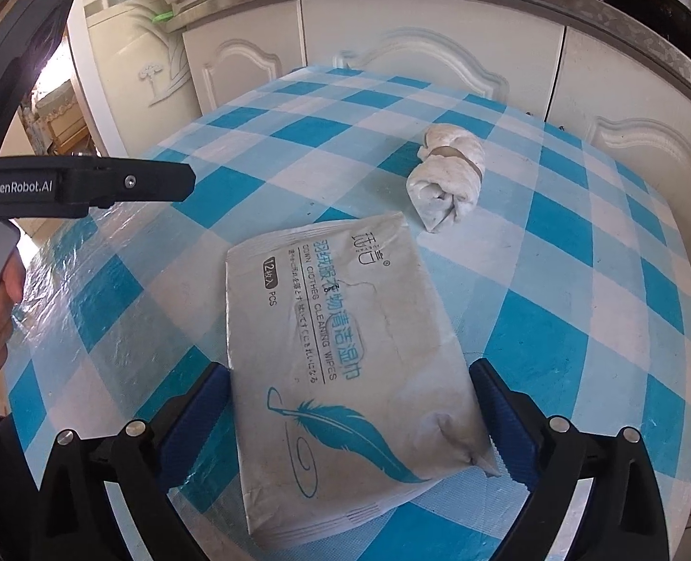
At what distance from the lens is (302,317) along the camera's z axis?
0.117m

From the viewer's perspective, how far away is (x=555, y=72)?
23.7cm

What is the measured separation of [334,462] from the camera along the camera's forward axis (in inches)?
3.25

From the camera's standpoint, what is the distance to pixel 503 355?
11.7cm

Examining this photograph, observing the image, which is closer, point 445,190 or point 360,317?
point 360,317

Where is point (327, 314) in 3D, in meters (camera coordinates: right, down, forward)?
(-0.007, 0.013, 0.117)

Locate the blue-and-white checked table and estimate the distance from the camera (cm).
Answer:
(590, 300), 13.0 cm

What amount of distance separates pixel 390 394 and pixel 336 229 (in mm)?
85

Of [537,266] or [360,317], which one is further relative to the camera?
[537,266]

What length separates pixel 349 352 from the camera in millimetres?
105

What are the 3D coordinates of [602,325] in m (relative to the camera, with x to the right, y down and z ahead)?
(0.147, 0.026, 0.120)

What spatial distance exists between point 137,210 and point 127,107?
67.3 cm

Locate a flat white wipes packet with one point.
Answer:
[345,353]

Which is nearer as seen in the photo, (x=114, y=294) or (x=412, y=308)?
(x=412, y=308)

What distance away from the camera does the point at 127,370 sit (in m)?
0.116

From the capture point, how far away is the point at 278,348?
0.361ft

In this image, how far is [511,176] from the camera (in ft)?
0.655

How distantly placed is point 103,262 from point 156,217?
0.054 metres

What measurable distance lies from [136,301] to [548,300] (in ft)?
0.761
